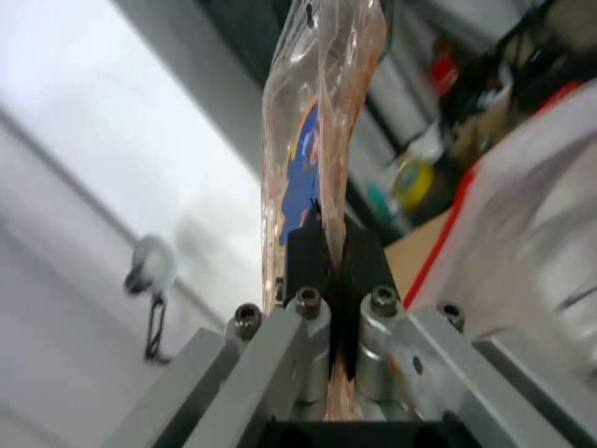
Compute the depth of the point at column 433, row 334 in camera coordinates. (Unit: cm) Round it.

about 8 cm

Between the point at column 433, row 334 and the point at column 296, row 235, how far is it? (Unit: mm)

about 61 mm

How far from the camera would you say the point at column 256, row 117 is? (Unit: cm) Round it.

about 78 cm

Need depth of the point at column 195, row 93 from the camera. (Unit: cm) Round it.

about 69 cm

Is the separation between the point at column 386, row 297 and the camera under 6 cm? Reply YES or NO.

NO

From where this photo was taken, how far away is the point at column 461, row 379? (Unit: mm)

about 65 mm

